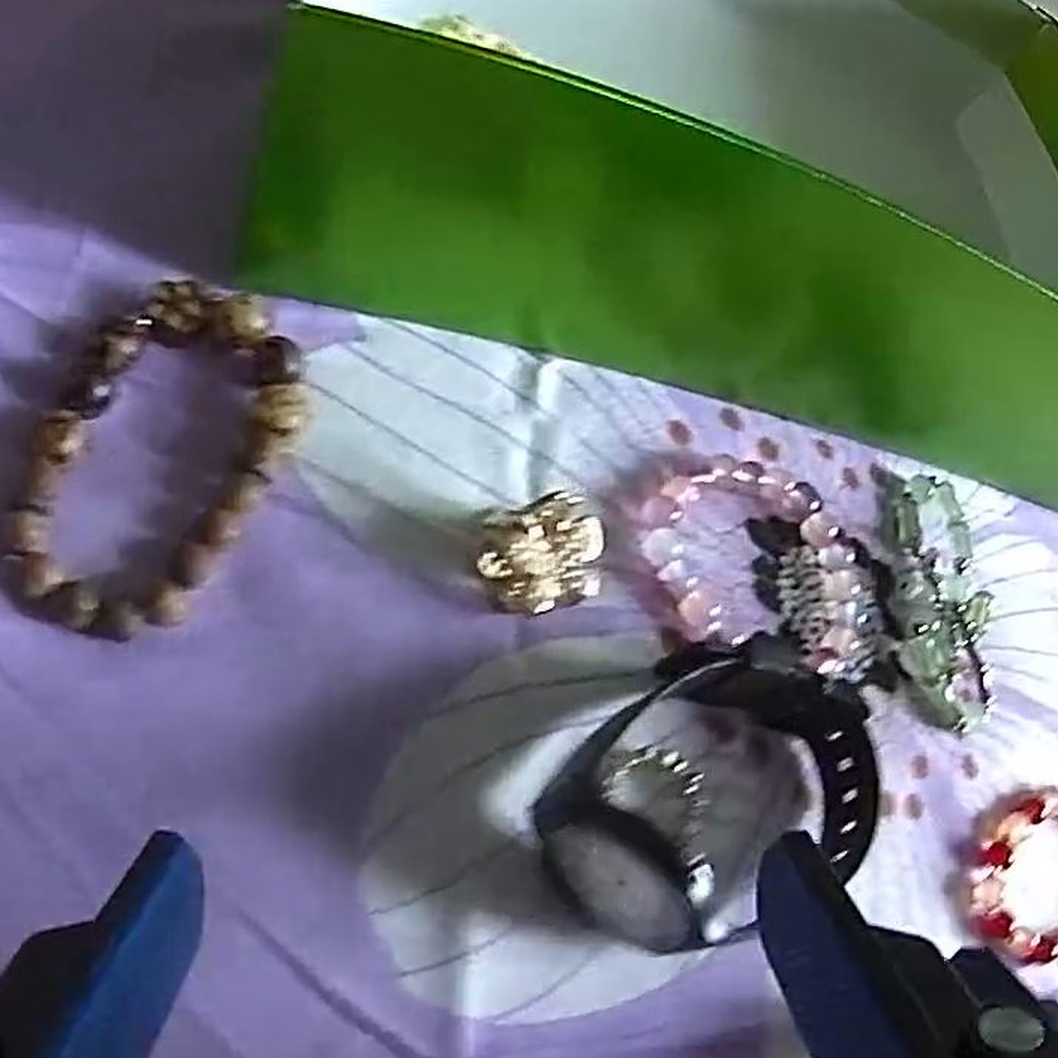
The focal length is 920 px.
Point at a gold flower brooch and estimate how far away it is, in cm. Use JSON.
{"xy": [546, 549], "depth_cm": 16.9}
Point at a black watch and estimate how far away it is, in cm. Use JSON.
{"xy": [687, 805], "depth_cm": 17.5}
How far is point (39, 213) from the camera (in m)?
0.170
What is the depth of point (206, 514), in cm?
15.7
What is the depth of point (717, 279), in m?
0.172
